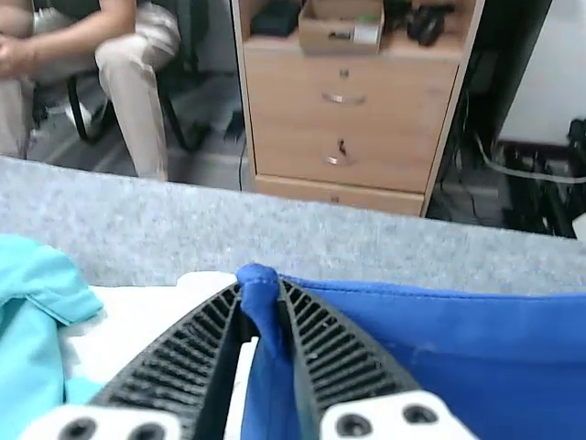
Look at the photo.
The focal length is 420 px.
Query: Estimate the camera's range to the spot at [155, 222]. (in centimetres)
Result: 40.6 centimetres
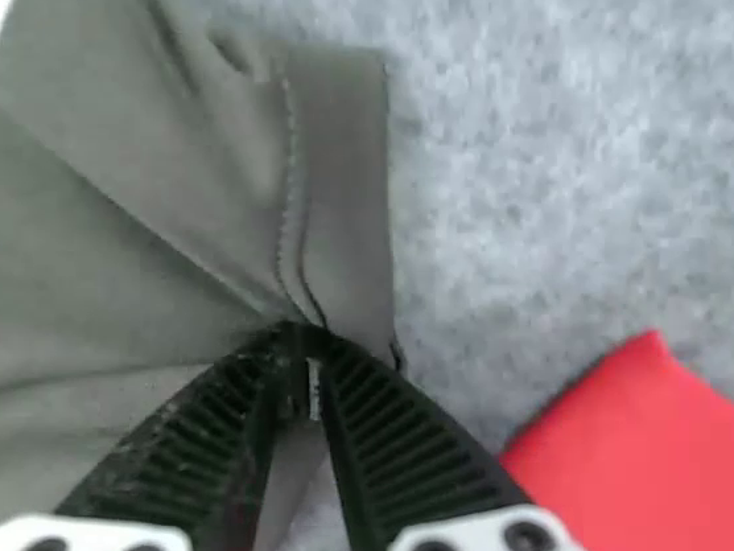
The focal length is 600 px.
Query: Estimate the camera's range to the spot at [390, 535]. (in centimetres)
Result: 8.1 centimetres
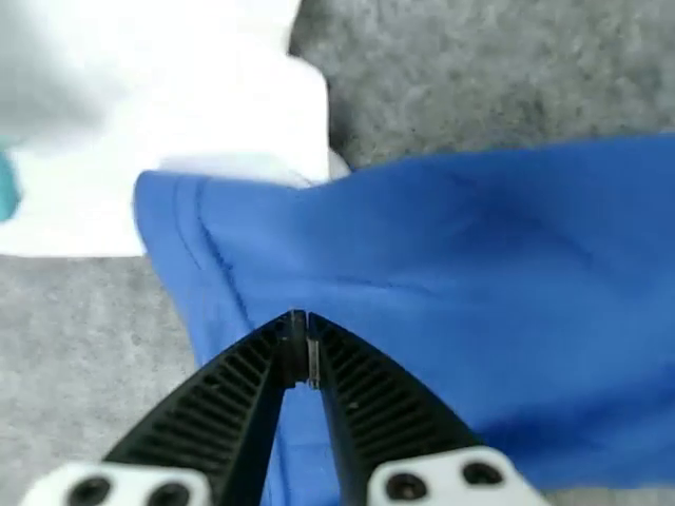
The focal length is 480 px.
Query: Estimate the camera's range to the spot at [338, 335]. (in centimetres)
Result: 11.5 centimetres
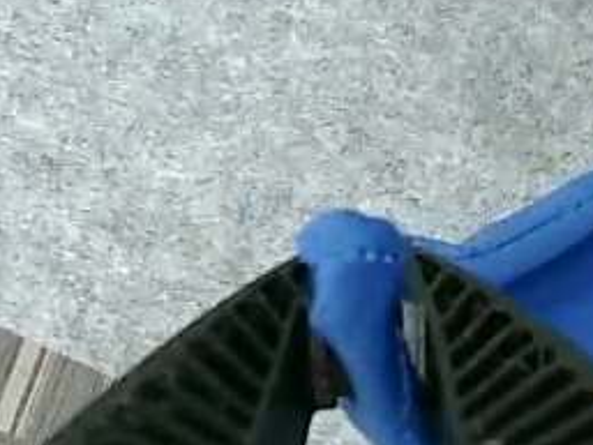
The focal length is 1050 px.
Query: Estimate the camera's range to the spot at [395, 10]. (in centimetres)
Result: 24.6 centimetres
